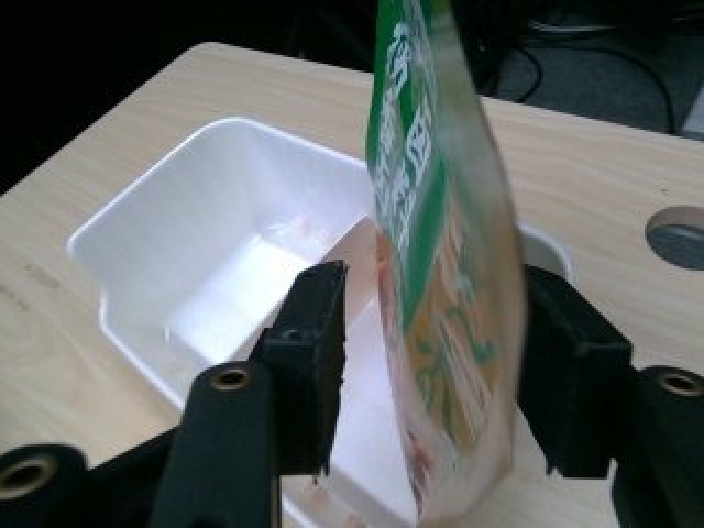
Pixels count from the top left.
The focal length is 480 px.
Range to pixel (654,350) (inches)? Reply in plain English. Pixel (654,350) lies at roughly 9.5in from the camera.
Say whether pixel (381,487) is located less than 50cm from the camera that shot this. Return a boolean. true
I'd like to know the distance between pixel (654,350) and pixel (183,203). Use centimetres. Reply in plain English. From pixel (654,350) to pixel (183,203) it is 28.3cm.
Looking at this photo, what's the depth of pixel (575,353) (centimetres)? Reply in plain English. The z-distance from the camera to pixel (575,353) is 6.8cm.
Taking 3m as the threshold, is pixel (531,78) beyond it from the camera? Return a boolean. false
